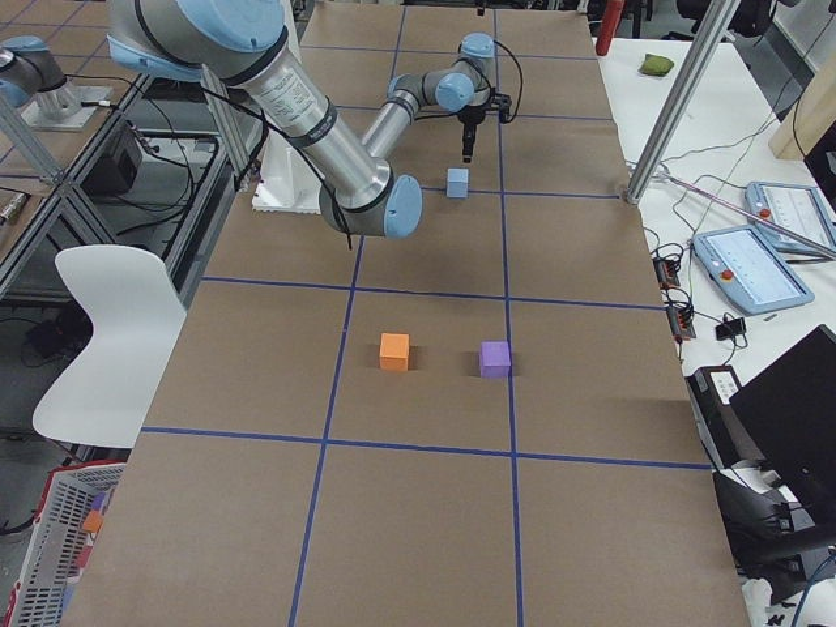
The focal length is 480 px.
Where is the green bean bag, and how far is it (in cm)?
(657, 65), 201.5 cm
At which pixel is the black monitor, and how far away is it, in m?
(789, 410), 0.866 m
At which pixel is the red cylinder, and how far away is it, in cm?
(610, 20), 201.2 cm
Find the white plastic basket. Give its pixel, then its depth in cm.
(73, 500), 165.7 cm
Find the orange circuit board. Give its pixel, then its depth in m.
(681, 318), 1.277 m
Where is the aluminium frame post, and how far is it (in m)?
(716, 20), 1.013 m
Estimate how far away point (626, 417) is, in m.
1.051
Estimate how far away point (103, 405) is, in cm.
147.2
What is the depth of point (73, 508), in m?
1.664
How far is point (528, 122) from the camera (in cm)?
166.3
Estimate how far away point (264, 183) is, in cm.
145.1
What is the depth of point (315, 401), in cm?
106.7
